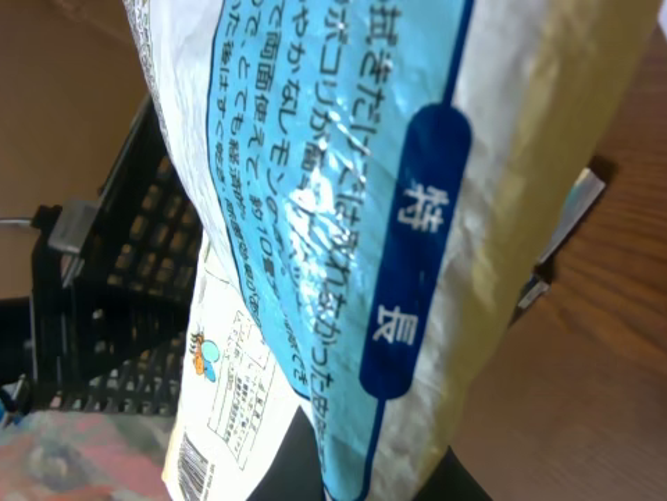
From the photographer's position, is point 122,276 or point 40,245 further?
point 122,276

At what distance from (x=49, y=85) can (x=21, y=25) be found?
0.327 ft

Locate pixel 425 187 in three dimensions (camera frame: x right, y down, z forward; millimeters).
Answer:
(13, -9, 61)

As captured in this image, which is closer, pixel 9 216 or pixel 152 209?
pixel 152 209

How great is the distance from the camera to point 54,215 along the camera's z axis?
33.5 cm

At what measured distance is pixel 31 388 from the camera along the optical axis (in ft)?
1.076

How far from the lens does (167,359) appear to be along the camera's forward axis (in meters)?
0.563

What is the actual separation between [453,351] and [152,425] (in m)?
1.165

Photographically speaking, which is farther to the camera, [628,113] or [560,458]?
[628,113]

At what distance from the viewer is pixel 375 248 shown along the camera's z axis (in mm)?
64

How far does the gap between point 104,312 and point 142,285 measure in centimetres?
23.6

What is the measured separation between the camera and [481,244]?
0.203 ft

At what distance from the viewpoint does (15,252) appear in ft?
2.746

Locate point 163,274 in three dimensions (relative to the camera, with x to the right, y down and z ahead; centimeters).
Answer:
(-19.9, 2.9, 53.6)

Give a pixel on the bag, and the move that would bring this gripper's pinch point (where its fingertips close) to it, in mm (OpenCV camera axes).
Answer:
[366,238], offset (2, -36, -31)

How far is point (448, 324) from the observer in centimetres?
6.5

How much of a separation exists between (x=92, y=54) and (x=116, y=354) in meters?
0.735

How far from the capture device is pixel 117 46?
836 millimetres
